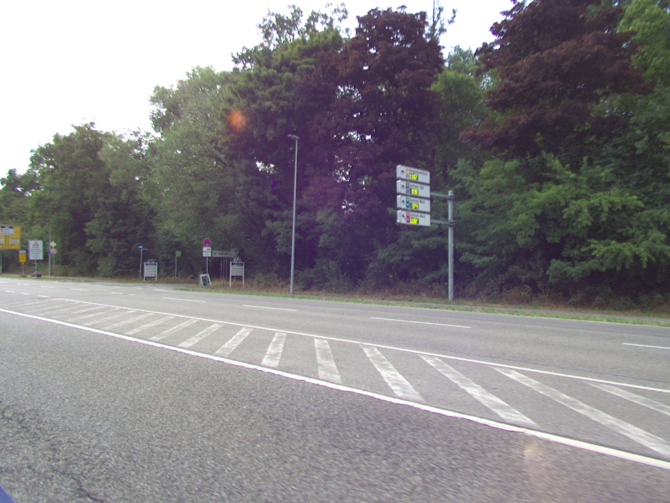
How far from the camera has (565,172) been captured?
15979mm

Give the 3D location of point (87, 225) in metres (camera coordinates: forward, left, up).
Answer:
(55.16, 30.05, 3.03)

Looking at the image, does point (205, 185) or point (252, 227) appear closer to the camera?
point (205, 185)

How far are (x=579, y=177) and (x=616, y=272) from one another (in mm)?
3918

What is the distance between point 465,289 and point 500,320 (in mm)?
9885

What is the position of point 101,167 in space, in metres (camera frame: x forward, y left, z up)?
(49.40, 25.49, 8.93)

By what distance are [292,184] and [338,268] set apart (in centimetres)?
621

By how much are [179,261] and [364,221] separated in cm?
2758

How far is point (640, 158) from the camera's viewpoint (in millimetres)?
16810

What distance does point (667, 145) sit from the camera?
54.7ft

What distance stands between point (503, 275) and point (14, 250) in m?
64.0

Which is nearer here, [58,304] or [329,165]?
[58,304]

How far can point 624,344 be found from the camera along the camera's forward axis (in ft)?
26.6

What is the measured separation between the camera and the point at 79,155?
154 ft

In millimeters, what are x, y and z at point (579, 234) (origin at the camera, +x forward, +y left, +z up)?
(15699, -8550, 573)

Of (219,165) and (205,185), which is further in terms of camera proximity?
(219,165)

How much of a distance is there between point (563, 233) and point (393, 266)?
884 cm

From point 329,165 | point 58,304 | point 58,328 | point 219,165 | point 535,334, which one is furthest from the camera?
point 219,165

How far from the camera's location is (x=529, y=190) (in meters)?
17.9

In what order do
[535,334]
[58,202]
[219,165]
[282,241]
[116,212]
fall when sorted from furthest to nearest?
[58,202], [116,212], [219,165], [282,241], [535,334]

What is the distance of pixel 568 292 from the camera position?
57.8 feet

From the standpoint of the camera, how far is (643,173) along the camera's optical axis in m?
16.1

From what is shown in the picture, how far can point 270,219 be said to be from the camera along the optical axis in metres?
28.1
